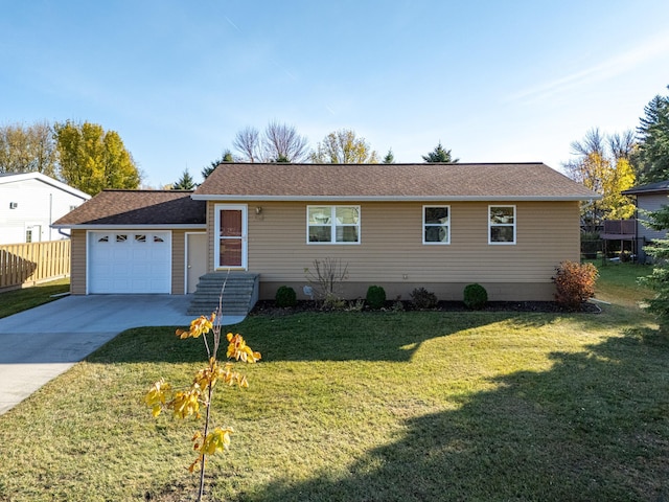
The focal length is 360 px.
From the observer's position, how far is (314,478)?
3.09 meters

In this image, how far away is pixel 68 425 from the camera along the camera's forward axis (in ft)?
13.2

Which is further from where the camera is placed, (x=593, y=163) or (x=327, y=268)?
(x=593, y=163)

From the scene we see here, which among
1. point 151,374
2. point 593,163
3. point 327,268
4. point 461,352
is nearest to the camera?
point 151,374

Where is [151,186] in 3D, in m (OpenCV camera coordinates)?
(-19.95, -6.99, 39.44)

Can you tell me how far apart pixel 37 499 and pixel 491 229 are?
36.8 feet

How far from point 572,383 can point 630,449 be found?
1.67m

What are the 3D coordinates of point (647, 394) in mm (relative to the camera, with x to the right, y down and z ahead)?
(4128, 1895, 4781)

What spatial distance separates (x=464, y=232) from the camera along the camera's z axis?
1104 cm

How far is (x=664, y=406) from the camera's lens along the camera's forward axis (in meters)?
4.45

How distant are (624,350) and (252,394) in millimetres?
6633

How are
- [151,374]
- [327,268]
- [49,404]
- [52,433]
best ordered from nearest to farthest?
[52,433] → [49,404] → [151,374] → [327,268]

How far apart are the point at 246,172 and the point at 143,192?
5241 mm

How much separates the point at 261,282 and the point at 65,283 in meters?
10.4

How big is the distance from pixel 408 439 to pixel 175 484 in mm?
2191

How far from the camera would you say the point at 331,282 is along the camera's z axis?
35.8ft

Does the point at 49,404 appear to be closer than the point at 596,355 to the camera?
Yes

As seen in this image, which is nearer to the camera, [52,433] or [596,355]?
[52,433]

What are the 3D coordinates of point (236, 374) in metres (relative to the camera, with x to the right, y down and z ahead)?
(-0.70, 0.89, 2.59)

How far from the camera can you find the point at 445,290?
11.1 meters

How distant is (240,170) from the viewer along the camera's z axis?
13062 millimetres

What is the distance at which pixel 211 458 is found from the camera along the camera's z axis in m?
3.36

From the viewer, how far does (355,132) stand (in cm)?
3316
